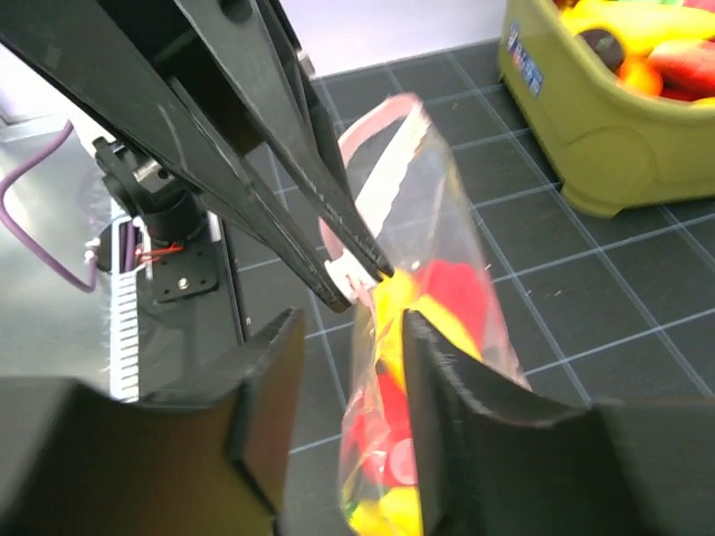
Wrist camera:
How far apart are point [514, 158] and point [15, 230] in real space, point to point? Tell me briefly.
Estimated: 54.2cm.
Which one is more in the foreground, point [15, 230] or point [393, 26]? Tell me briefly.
Closer: point [15, 230]
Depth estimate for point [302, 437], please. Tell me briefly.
39.5cm, roughly.
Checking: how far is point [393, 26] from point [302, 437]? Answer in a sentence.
I get 63.8cm.
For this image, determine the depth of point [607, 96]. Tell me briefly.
Roughly 39.8cm from the viewpoint.
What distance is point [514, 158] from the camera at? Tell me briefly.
Roughly 57.5cm.
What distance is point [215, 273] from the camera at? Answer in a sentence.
Its depth is about 48.2cm.
